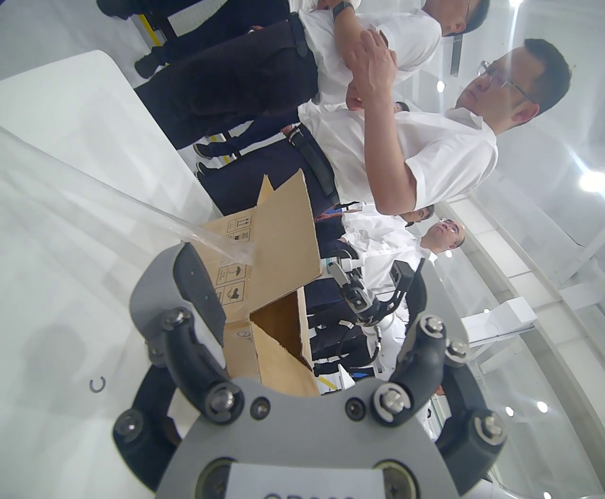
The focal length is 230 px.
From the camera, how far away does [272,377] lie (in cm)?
26.8

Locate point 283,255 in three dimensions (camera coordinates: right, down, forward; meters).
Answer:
(-0.030, 0.007, 0.298)

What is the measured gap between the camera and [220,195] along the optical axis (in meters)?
0.66

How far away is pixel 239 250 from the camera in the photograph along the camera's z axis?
1.061 ft

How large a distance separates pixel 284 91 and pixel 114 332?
749 millimetres

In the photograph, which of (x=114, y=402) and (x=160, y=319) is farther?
(x=114, y=402)

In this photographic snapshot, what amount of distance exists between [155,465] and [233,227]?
14.33 inches

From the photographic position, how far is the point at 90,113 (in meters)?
0.32

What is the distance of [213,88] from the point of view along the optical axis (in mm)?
677

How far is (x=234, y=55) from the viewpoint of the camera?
63.4 centimetres

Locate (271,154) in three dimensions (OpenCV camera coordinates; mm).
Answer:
(-108, -294, 690)

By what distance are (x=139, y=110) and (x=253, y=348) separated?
1.616 feet

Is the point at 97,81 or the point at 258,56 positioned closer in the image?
the point at 97,81

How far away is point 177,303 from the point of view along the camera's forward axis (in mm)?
80

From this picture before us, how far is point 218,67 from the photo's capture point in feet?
2.12

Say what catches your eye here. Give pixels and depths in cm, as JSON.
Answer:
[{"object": "box", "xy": [279, 246], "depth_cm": 31.4}]

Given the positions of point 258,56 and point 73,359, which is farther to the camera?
point 258,56

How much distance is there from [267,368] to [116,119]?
466 millimetres
